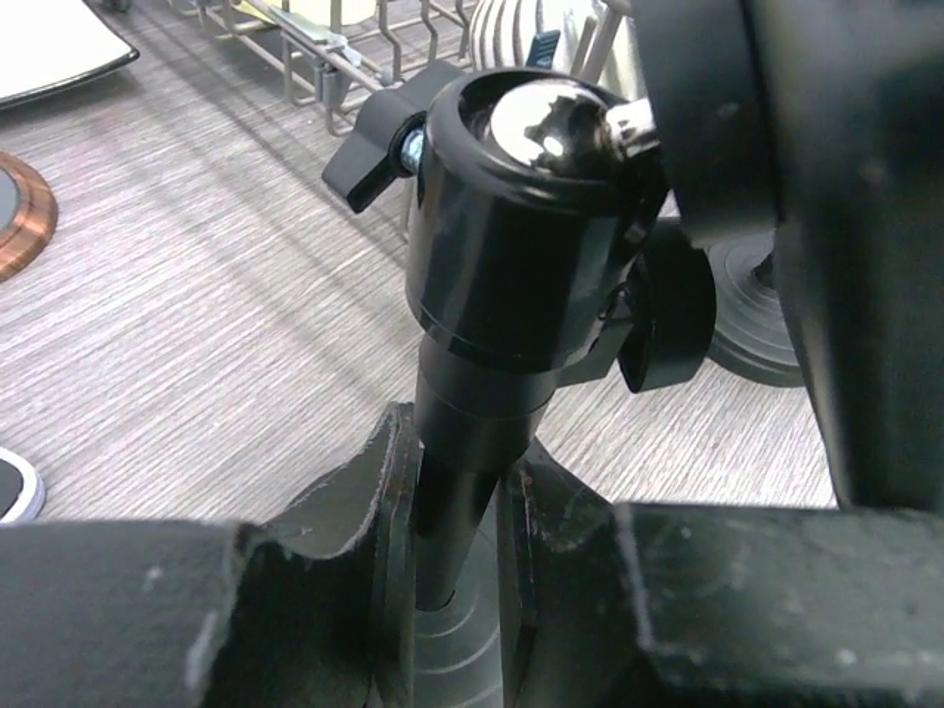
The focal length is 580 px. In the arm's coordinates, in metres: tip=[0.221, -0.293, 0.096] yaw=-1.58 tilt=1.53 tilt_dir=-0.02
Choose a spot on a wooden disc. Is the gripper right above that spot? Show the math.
Wooden disc: at (24, 236)
Where the gripper would land: (460, 427)
Error right in the image ~ -0.175 m
Error up in the image ~ 0.112 m
Image right, in the arm's axes = (cos(yaw), sin(yaw)) = (cos(-1.58), sin(-1.58)) = (-0.009, -1.000)
Image up, in the arm's axes = (-sin(yaw), cos(yaw)) = (1.000, -0.009)
Move = error right * image right + error up * image up = -0.175 * (-0.009, -1.000) + 0.112 * (1.000, -0.009) = (0.114, 0.174) m
New position = tip + move = (0.221, -0.293) + (0.114, 0.174) = (0.335, -0.119) m
Length of the move = sqrt(0.114**2 + 0.174**2) = 0.208 m
Lined up (within 0.02 m)? 0.208 >= 0.02, so no
